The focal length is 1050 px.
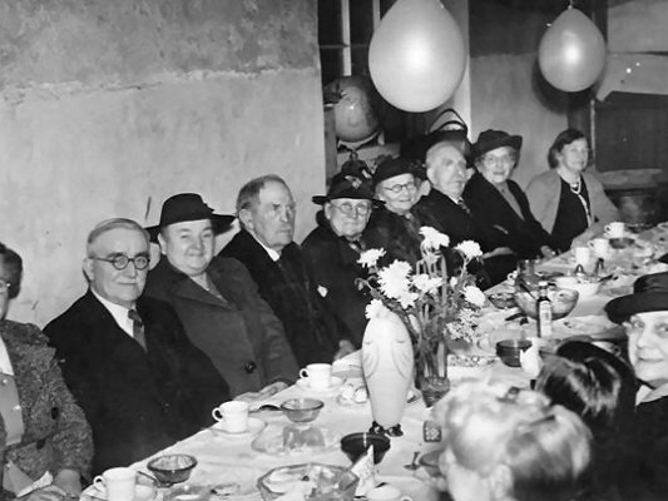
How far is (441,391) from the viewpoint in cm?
312

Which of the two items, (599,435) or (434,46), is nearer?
(599,435)

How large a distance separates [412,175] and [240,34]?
1.11 metres

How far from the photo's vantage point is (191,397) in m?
3.79

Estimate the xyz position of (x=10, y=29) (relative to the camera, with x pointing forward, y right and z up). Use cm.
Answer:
(354, -110, 75)

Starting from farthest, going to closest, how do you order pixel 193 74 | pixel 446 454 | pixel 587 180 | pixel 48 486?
pixel 587 180 → pixel 193 74 → pixel 48 486 → pixel 446 454

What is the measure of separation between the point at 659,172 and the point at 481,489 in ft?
24.2

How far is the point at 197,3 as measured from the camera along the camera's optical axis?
14.9 feet

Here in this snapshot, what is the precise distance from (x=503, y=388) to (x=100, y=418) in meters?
1.96

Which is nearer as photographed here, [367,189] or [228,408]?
[228,408]

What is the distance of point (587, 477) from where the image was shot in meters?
1.71

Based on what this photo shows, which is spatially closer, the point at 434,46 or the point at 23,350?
the point at 23,350

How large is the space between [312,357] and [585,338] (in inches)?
50.5

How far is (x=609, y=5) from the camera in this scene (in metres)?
8.82

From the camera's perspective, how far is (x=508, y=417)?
172cm

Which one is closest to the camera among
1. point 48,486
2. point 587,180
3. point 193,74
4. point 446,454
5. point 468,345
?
point 446,454

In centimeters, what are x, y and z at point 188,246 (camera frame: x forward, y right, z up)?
(400, -55, 2)

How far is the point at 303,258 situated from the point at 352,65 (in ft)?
6.79

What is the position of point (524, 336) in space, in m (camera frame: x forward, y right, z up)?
(3.83, 0.69, -0.31)

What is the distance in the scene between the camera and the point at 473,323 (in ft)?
10.9

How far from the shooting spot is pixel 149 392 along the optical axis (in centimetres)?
355

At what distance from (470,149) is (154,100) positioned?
2.71m

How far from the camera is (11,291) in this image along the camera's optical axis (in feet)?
10.8
